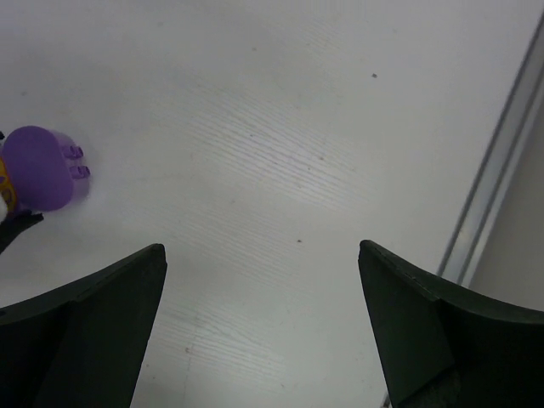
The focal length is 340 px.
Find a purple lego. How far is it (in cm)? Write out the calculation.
Pixel: (48, 172)
Opposite edges: (29, 125), (62, 207)
Size in pixels = √((62 − 29)² + (207 − 125)²) = 88 px
Physical size ≈ 6.0 cm
Distance from the camera = focal length × physical size / size in pixels = 340 × 6.0 / 88 = 23.2 cm
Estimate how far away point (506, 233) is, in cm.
40.2
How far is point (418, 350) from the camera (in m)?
0.089
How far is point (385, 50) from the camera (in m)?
0.351
